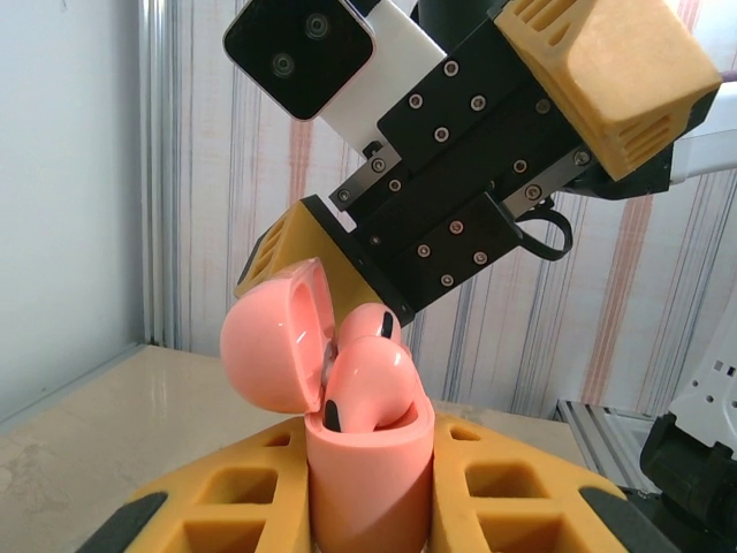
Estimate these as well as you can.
<question>At what distance from the camera does the open charging case @ (369,485) appear (centimetres)? Answer in JSON.</question>
<answer>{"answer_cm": 6.5}</answer>
<question>How far is the open charging case @ (369,485) located from pixel (308,469) (centimetres)? Answer in JSON.</question>
<answer>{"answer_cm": 1.1}</answer>
<question>the depth at pixel (691,464) (centimetres)? Answer in JSON.</question>
<answer>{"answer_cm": 39.1}</answer>
